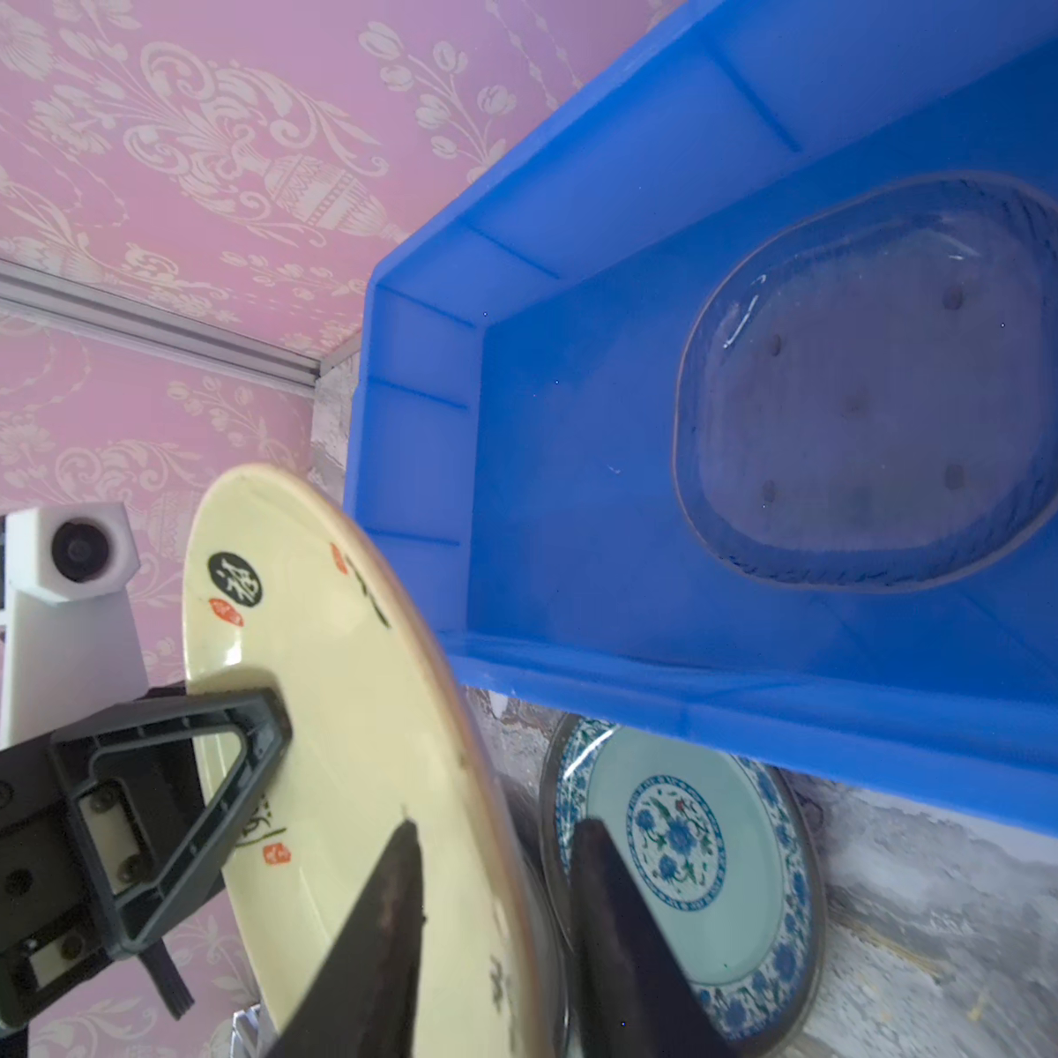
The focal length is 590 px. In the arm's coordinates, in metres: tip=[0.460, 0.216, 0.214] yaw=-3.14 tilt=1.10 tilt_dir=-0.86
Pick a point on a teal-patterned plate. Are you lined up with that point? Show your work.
Teal-patterned plate: pixel (697, 813)
Spot straight below the gripper: (922, 777)
Offset right in the image: about -0.093 m
Offset up in the image: about -0.022 m
Image right, in the arm's axes = (cos(yaw), sin(yaw)) = (cos(-3.14), sin(-3.14)) = (-1.000, -0.002)
Image up, in the arm's axes = (-sin(yaw), cos(yaw)) = (0.002, -1.000)
Move = offset right * image right + offset up * image up = -0.093 * (-1.000, -0.002) + (-0.022) * (0.002, -1.000) = (0.093, 0.022) m
Target = tip + move = (0.460, 0.216) + (0.093, 0.022) = (0.553, 0.238) m
Length of the move = sqrt(0.093^2 + 0.022^2) = 0.096 m
Lined up (within 0.02 m)? 0.096 >= 0.02, so no
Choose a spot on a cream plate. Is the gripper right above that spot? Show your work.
Cream plate: pixel (304, 619)
Spot straight below the gripper: (922, 777)
Offset right in the image: about -0.067 m
Offset up in the image: about 0.041 m
Image right, in the arm's axes = (cos(yaw), sin(yaw)) = (cos(-3.14), sin(-3.14)) = (-1.000, -0.002)
Image up, in the arm's axes = (-sin(yaw), cos(yaw)) = (0.002, -1.000)
Move = offset right * image right + offset up * image up = -0.067 * (-1.000, -0.002) + 0.041 * (0.002, -1.000) = (0.067, -0.041) m
Target = tip + move = (0.460, 0.216) + (0.067, -0.041) = (0.527, 0.175) m
Length of the move = sqrt(0.067^2 + (-0.041)^2) = 0.079 m
Lined up (within 0.02 m)? 0.079 >= 0.02, so no
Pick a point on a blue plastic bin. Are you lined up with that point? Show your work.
Blue plastic bin: pixel (1027, 692)
Spot straight below the gripper: (922, 777)
Offset right in the image: about 0.034 m
Offset up in the image: about 0.027 m
Image right, in the arm's axes = (cos(yaw), sin(yaw)) = (cos(-3.14), sin(-3.14)) = (-1.000, -0.002)
Image up, in the arm's axes = (-sin(yaw), cos(yaw)) = (0.002, -1.000)
Move = offset right * image right + offset up * image up = 0.034 * (-1.000, -0.002) + 0.027 * (0.002, -1.000) = (-0.034, -0.027) m
Target = tip + move = (0.460, 0.216) + (-0.034, -0.027) = (0.426, 0.189) m
Length of the move = sqrt((-0.034)^2 + (-0.027)^2) = 0.043 m
Lined up (within 0.02 m)? 0.043 >= 0.02, so no
